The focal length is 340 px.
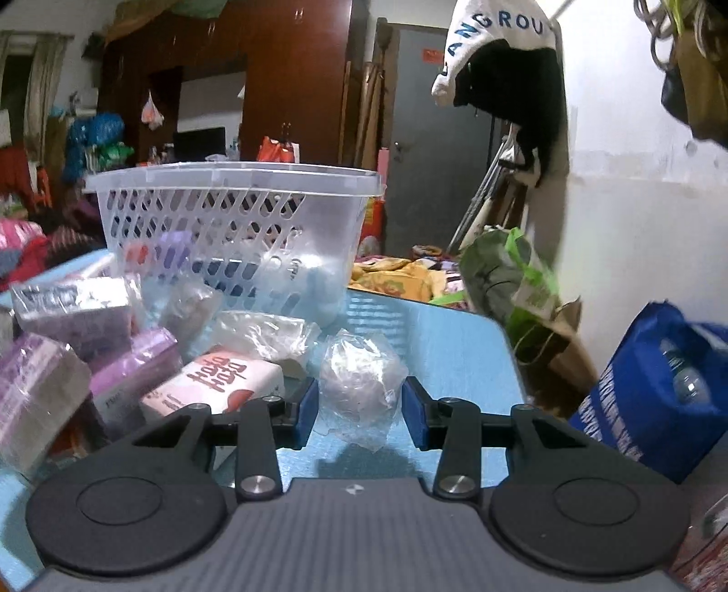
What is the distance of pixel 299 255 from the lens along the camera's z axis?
0.248m

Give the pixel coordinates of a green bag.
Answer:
(514, 283)

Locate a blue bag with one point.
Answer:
(660, 392)

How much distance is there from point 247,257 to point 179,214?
0.070 metres

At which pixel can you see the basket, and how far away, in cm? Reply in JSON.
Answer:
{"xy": [236, 227], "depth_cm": 24.2}

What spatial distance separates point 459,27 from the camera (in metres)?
0.823

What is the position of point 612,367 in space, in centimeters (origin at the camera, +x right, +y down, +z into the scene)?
(38.8, 9.5, 41.8)

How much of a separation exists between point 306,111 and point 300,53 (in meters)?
0.472

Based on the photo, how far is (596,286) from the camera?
0.707 meters

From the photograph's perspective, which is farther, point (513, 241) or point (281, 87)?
point (281, 87)

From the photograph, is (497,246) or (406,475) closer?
(406,475)

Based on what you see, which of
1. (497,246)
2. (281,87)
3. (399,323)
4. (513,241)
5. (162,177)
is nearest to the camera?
(162,177)

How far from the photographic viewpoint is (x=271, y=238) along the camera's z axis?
243mm

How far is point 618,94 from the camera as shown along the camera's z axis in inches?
21.29

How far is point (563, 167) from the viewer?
94.2 cm

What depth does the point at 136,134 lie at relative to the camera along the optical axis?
2289mm

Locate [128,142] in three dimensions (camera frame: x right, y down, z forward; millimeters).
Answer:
(-2169, -1512, 2318)

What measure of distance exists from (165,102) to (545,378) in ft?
11.822

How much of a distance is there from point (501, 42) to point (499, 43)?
1.1cm

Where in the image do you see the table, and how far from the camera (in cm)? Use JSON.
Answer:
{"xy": [446, 336], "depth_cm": 30.2}

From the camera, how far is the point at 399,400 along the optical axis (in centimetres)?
12.8
